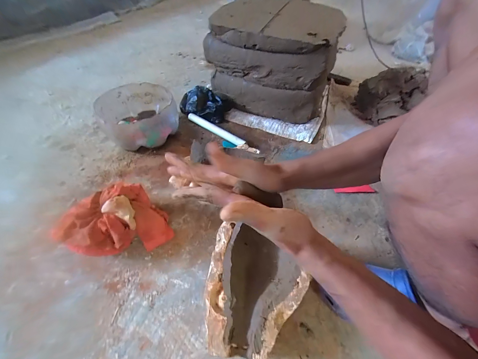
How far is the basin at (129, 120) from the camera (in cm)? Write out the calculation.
Edge pixels: (94, 114), (179, 115)
True span ≈ 28.7 cm
Span in the image = √((179 - 94)² + (115 - 114)²) = 85 px
Focal length ≈ 210 px
Distance = focal length · true span / span in the image = 210 · 28.7 / 85 = 70.9 cm
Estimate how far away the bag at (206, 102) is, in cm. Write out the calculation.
Edge pixels: (183, 95), (230, 109)
True span ≈ 18.8 cm
Span in the image = √((230 - 183)² + (109 - 95)²) = 49 px
Distance = focal length · true span / span in the image = 210 · 18.8 / 49 = 80.6 cm
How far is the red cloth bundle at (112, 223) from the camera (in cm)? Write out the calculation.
Edge pixels: (51, 233), (174, 233)
True span ≈ 27.5 cm
Span in the image = 174 - 51 = 123 px
Distance = focal length · true span / span in the image = 210 · 27.5 / 123 = 47.0 cm
